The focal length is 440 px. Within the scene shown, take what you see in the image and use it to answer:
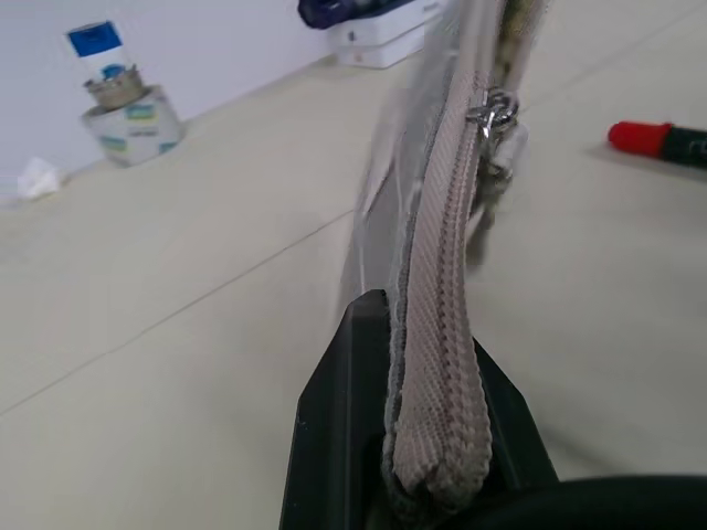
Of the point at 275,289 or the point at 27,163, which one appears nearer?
the point at 275,289

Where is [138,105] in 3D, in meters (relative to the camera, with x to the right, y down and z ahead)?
(-0.233, -0.175, 0.473)

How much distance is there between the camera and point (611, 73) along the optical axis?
0.343 metres

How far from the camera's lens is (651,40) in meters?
0.372

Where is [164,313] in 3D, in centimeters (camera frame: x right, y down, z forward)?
(-11.3, 2.8, 26.1)

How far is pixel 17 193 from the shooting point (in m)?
0.519

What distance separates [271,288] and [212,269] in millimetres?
56

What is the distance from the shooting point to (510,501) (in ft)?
0.172

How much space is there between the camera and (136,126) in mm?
478

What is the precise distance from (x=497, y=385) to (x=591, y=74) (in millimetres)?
376

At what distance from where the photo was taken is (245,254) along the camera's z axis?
0.288m

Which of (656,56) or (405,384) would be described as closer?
(405,384)

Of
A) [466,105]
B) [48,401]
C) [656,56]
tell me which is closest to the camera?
[466,105]

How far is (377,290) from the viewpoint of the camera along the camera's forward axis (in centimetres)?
8.7

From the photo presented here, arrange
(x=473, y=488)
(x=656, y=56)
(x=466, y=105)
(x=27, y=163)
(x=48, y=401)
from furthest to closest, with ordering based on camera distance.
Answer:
(x=27, y=163)
(x=656, y=56)
(x=48, y=401)
(x=466, y=105)
(x=473, y=488)

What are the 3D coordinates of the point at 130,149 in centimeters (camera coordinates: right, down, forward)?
(-24.9, -13.1, 48.8)

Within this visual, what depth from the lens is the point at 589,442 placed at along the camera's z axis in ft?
0.443

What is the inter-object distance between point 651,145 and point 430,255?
244mm

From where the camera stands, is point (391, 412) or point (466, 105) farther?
point (466, 105)

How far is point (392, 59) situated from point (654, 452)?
49.0 centimetres

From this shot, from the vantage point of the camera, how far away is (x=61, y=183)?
1.688 ft

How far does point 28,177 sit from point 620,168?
597 millimetres

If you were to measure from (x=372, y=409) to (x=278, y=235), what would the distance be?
0.795ft
